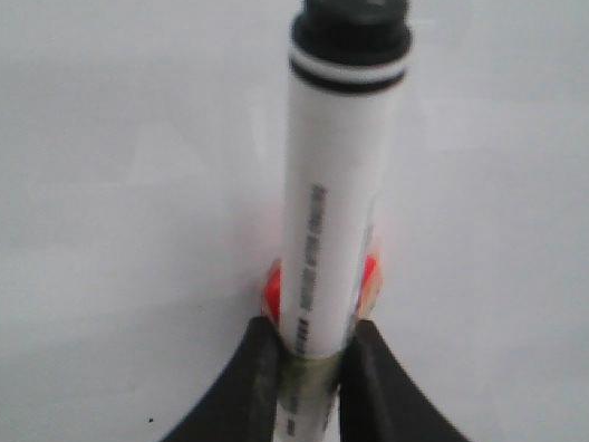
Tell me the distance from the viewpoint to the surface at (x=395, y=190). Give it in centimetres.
The surface at (x=395, y=190) sits about 11.6 cm away.

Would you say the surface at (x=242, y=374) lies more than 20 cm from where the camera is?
no

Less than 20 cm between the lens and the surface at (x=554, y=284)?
yes

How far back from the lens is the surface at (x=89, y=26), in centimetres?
Depth: 8.9 cm.

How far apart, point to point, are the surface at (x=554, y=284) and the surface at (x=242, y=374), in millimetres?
Looks like 93 mm.

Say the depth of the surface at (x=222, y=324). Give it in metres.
Looks like 0.140 m.

